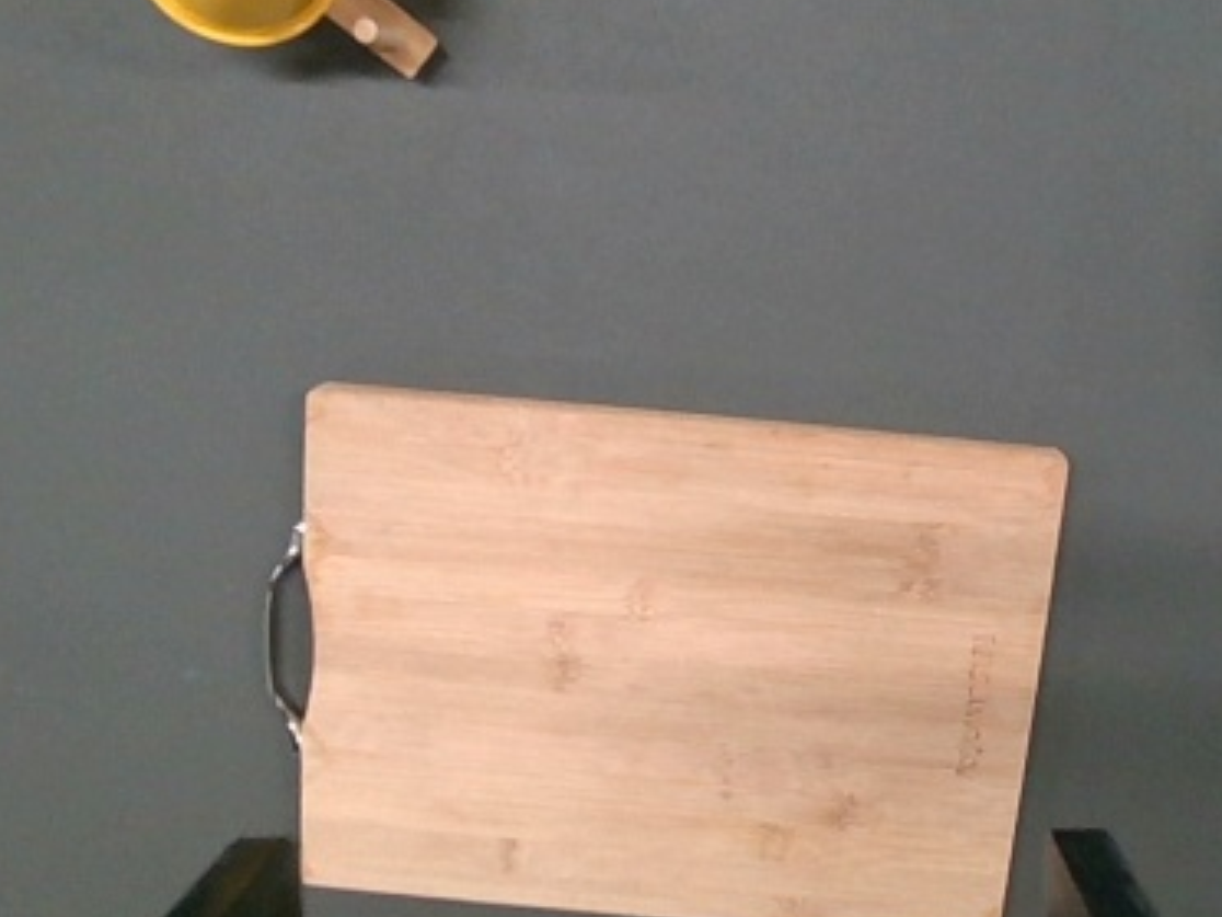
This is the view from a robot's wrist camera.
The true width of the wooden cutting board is 32.3cm.
